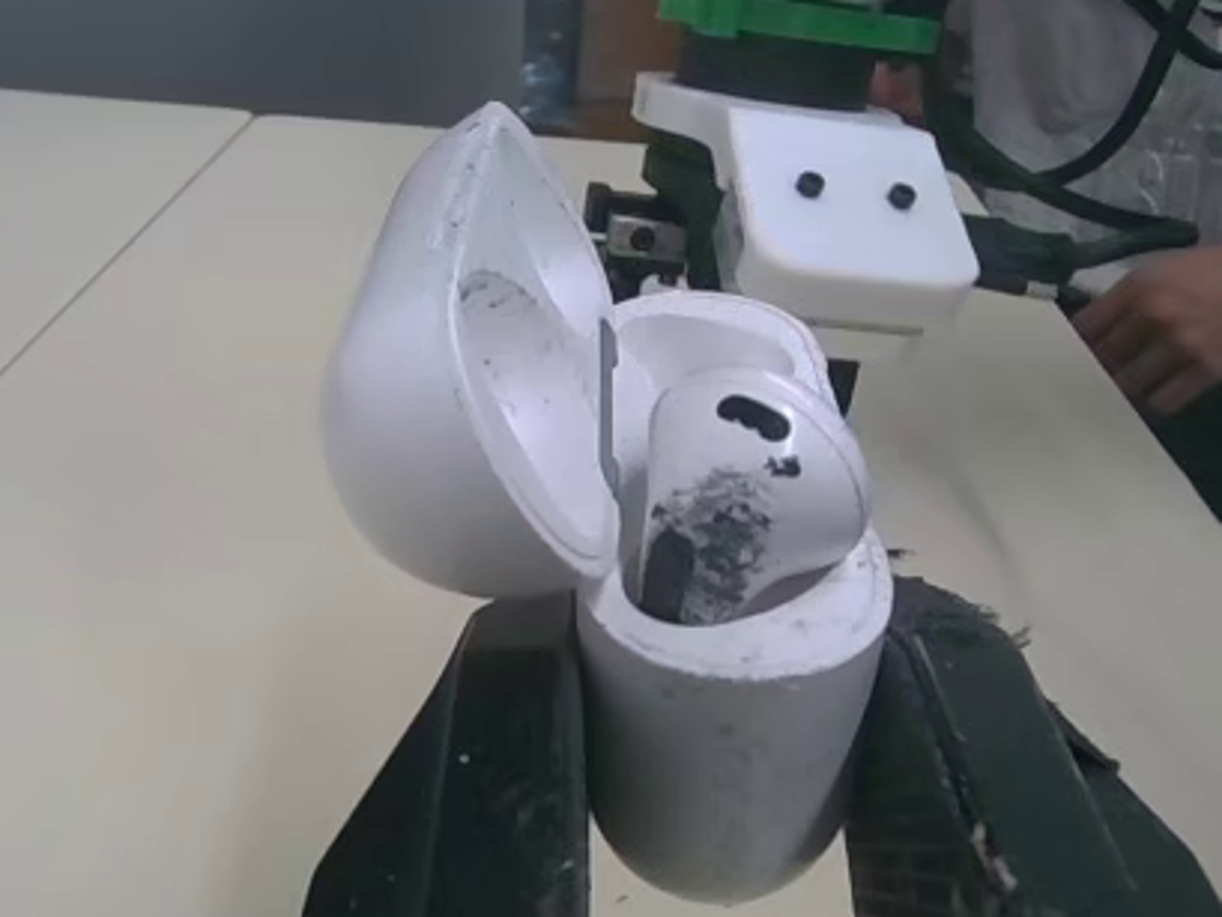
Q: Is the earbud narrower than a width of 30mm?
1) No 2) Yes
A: 2
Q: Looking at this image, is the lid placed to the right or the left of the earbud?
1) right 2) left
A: 2
